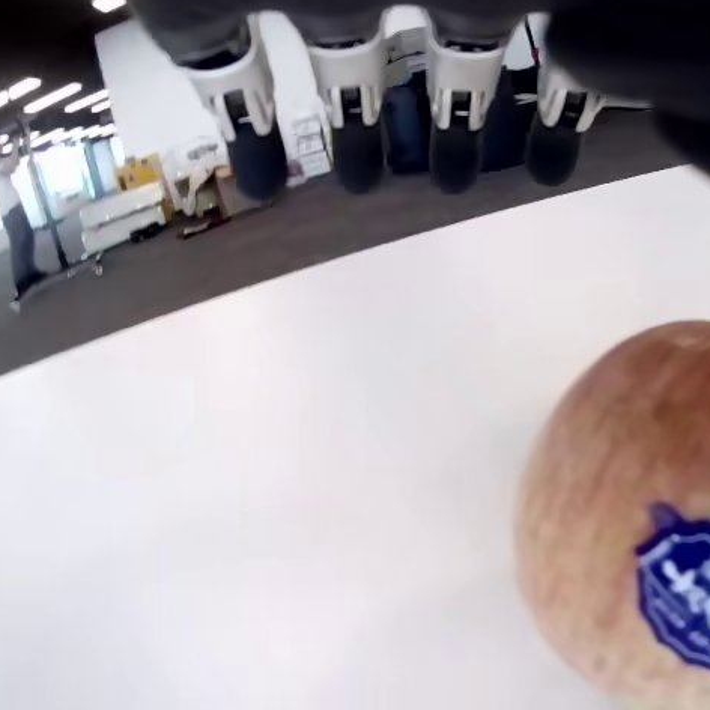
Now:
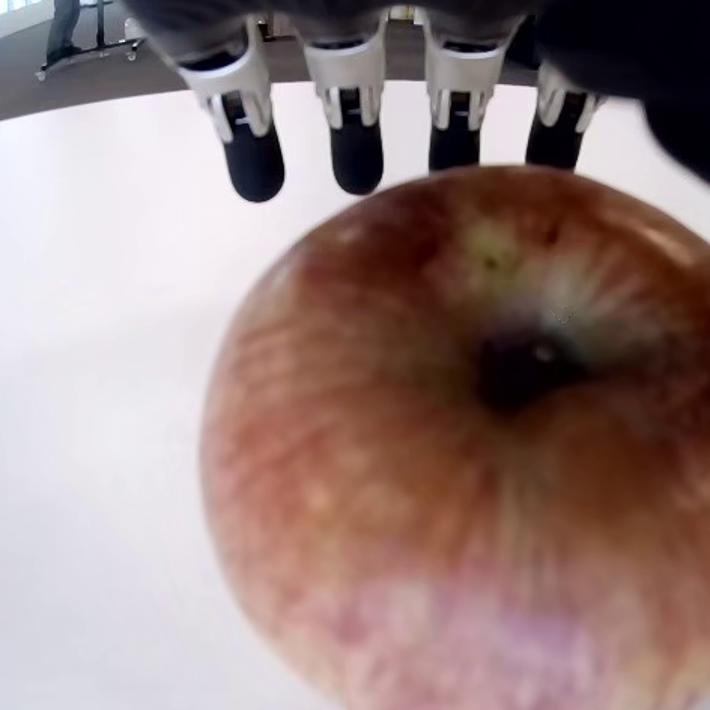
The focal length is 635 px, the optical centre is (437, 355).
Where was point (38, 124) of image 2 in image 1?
[42, 375]
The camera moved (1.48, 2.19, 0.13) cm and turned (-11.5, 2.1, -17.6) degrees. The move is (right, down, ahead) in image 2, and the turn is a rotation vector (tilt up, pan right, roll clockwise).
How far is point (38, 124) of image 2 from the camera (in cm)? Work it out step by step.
In image 1: (42, 375)
Lens distortion: too large to triangulate
Estimated depth: about 35.3 cm
